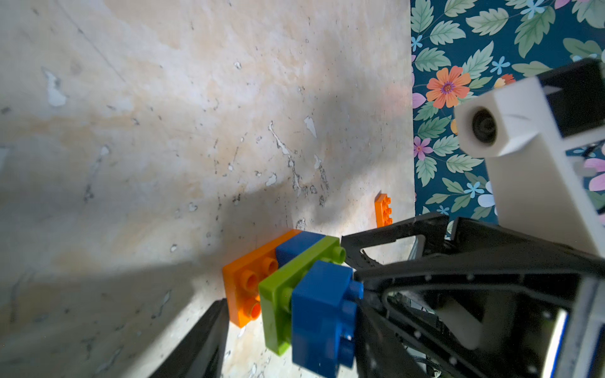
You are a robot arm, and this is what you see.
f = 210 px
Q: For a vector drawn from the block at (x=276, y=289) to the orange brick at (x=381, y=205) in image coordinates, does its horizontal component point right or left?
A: Right
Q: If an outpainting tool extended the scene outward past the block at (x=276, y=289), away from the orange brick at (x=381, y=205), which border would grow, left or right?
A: Left
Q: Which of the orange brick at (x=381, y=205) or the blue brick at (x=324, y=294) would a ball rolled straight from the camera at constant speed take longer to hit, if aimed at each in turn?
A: The orange brick
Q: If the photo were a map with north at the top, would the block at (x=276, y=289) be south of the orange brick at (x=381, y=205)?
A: Yes
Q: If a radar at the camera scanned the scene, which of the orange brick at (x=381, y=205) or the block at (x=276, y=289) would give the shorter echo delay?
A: The block
